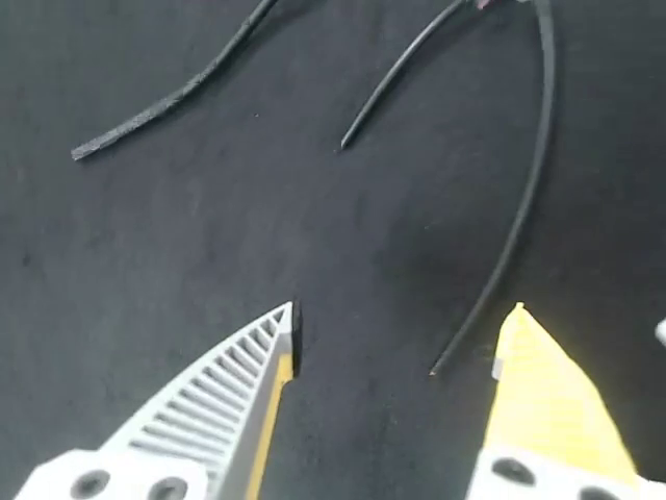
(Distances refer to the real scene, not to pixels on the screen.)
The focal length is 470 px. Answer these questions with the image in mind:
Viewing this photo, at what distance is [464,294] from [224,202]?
9.5cm

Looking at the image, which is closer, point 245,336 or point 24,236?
point 245,336

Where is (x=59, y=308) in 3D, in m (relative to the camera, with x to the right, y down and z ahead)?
(-0.103, 0.025, 0.188)

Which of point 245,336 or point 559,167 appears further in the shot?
point 559,167

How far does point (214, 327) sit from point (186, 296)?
1.6cm

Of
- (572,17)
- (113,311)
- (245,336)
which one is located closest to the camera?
(245,336)

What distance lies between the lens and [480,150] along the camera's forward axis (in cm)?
16.8

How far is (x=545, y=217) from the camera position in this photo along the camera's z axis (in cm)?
16.7

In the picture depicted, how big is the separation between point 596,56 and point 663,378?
114 mm

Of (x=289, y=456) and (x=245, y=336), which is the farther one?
(x=289, y=456)

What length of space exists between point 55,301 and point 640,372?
21.9cm

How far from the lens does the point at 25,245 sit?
0.188 meters

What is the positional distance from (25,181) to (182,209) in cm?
6.5

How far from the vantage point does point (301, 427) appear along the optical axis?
180 mm

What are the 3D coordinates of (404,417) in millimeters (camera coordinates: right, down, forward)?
(30, 64, 175)

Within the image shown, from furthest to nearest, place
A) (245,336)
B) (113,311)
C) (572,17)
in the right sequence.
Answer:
(113,311)
(572,17)
(245,336)

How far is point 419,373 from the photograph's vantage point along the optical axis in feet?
0.570

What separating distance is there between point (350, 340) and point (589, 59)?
0.129 m

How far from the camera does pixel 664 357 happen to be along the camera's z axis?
16.5 centimetres

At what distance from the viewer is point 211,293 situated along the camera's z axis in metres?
0.181

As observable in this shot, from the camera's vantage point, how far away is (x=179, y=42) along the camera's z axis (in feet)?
0.584

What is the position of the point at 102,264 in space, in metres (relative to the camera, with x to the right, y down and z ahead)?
(-0.085, 0.008, 0.185)

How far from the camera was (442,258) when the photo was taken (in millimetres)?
171
